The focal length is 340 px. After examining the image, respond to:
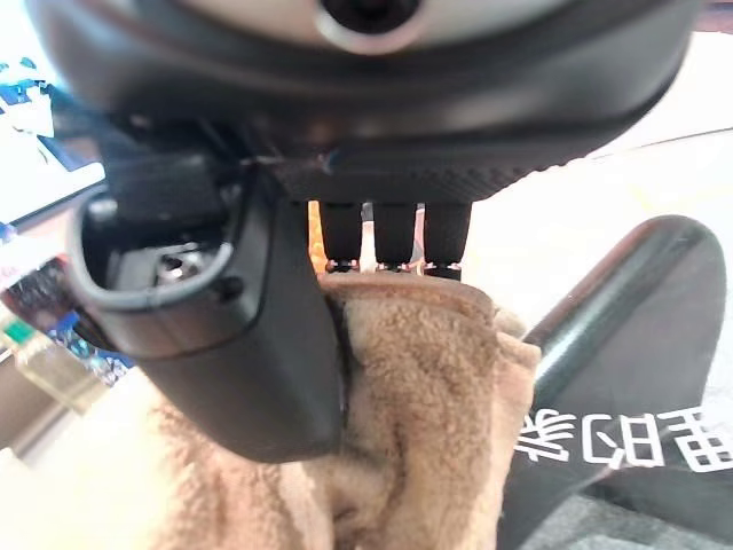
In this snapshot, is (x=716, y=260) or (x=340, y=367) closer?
(x=340, y=367)

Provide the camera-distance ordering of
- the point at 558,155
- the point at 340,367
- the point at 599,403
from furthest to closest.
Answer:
the point at 599,403, the point at 340,367, the point at 558,155

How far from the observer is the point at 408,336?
0.089 m

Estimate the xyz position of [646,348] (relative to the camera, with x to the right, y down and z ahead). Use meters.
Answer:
(0.144, 0.031, 0.174)

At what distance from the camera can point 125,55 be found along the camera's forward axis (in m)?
0.046

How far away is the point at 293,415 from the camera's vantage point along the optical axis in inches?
3.15

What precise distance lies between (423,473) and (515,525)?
7.8 cm

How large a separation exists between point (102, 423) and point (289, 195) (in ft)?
0.303

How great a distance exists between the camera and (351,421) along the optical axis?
93mm

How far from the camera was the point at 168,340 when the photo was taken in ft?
0.197

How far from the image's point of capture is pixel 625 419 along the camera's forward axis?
150 millimetres

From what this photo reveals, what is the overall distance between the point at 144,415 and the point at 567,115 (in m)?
0.123

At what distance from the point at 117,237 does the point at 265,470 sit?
0.069 metres

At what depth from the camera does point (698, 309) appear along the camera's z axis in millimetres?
180

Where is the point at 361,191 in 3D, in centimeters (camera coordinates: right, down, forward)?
(0.0, -2.0, 7.2)

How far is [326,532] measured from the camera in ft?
0.315

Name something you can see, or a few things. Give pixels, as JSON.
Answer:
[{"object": "cloth", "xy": [412, 390]}]

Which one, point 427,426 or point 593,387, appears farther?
point 593,387
